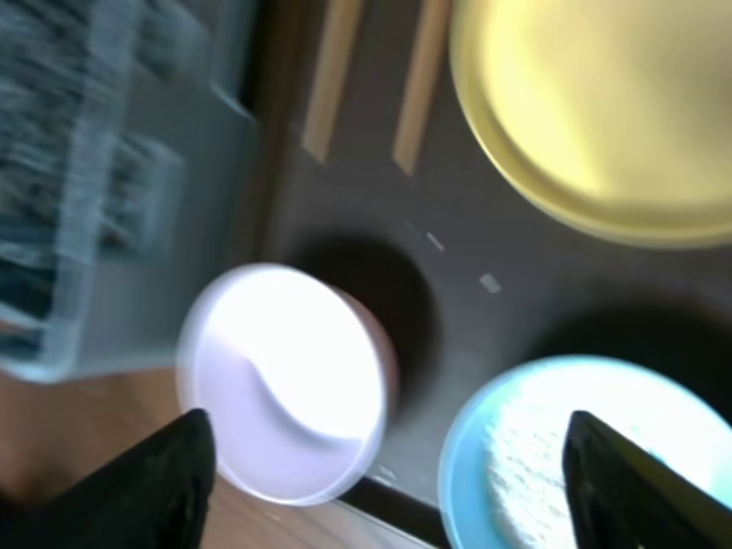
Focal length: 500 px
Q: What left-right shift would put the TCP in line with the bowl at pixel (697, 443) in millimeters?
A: 128mm right.
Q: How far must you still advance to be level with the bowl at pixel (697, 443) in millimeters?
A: Approximately 83mm.
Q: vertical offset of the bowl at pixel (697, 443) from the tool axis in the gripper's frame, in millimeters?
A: 76mm down.
